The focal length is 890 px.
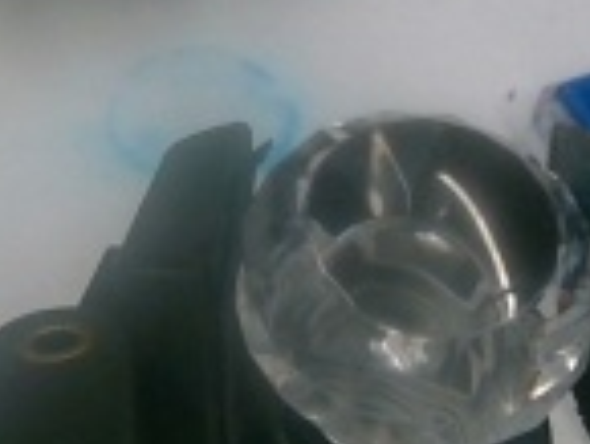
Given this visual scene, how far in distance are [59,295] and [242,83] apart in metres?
0.07

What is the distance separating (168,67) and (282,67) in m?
0.03

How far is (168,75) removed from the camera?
0.24 metres

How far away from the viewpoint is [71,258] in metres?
0.20

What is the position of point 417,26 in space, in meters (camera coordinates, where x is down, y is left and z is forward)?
(-0.056, -0.035, 0.251)

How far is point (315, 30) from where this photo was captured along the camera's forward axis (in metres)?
0.25

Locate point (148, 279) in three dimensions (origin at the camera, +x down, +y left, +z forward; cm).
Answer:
(0.5, 1.2, 7.7)

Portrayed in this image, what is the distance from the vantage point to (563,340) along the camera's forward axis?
0.263ft

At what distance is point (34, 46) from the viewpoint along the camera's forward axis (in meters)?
0.24

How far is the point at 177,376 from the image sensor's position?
0.08 metres

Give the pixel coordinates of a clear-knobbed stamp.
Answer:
(413, 258)

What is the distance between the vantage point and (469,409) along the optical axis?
77 millimetres

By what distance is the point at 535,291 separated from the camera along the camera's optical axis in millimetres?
82

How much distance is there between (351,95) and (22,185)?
8.7cm
